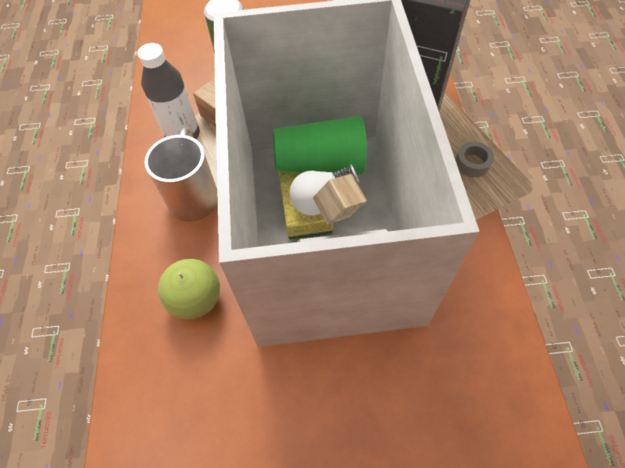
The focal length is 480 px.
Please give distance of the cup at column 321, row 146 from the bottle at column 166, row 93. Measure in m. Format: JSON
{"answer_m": 0.219}

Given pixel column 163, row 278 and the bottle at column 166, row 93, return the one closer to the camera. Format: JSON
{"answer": "pixel column 163, row 278"}

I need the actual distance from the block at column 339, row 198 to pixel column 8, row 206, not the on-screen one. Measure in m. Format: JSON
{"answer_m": 1.333}

